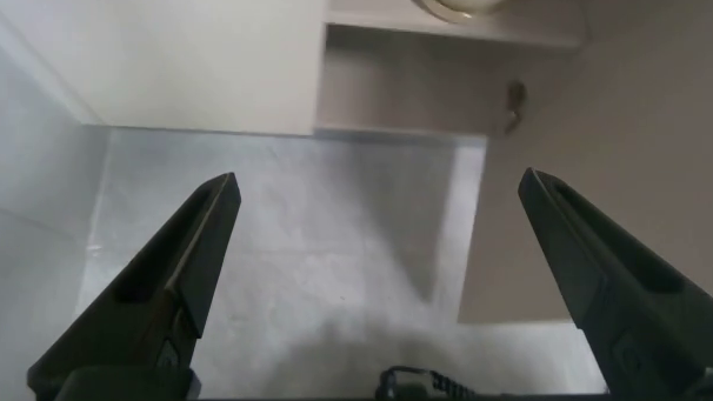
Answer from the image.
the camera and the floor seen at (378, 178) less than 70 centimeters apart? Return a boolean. False
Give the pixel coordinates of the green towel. Not found
